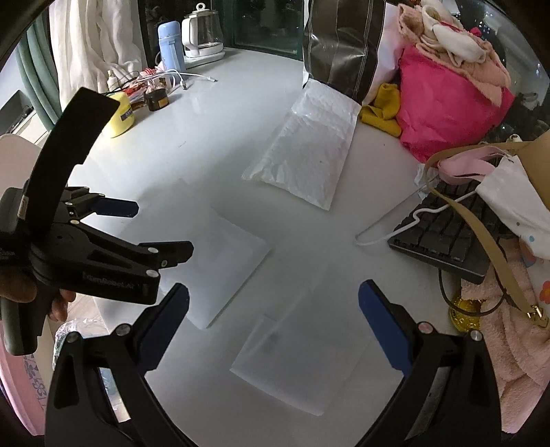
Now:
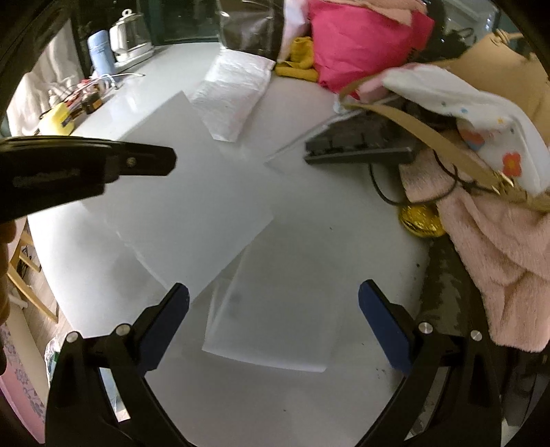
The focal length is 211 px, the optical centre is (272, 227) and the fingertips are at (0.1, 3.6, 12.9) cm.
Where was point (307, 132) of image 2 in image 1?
[392, 210]
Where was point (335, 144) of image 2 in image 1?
[422, 243]
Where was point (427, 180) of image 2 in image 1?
[482, 284]
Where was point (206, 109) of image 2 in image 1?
[299, 160]
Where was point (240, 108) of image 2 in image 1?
[333, 166]
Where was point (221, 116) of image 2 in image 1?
[316, 174]
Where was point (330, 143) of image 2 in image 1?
[418, 240]
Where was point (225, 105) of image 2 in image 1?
[319, 159]
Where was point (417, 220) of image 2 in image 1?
[460, 315]
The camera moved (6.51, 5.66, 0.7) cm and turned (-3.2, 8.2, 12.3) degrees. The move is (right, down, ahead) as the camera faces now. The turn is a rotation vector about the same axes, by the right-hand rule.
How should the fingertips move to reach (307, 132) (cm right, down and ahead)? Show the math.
Same point in image 1: (392, 210)
Lens distortion: large, but it has little effect on this depth
With the camera's turn undone = (392, 210) rotated by (3.2, -8.2, -12.3) degrees = (349, 179)
Disparity in y = 179 − 132 = 47 px
Pixels from centre = 179 − 227 = -48 px
Depth = (focal length × move down − pixels from centre × move ahead) / disparity = (211 × 5.66 − (-48) × 0.7) / 47 = (1194.26 − (-33.6)) / 47 = 1227.86 / 47 = 26.1 cm
Right of the camera ≈ 4.6 cm
Down from the camera ≈ -12.6 cm
From the fingertips = (right, down, depth) − fingertips = (4.6, -12.6, 26.1) − (0.1, 3.6, 12.9) = (4.5, -16.2, 13.2) cm
If I closed now, would that point be between the fingertips? no
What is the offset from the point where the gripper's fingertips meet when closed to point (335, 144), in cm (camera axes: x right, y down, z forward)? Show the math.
Same point in image 1: (422, 243)
Lens distortion: too large to triangulate
Depth ≈ 18.6 cm
Right of the camera ≈ 6.1 cm
Down from the camera ≈ -8.0 cm
From the fingertips = (right, down, depth) − fingertips = (6.1, -8.0, 18.6) − (0.1, 3.6, 12.9) = (6.0, -11.6, 5.7) cm
If I closed now, would that point be between the fingertips? no
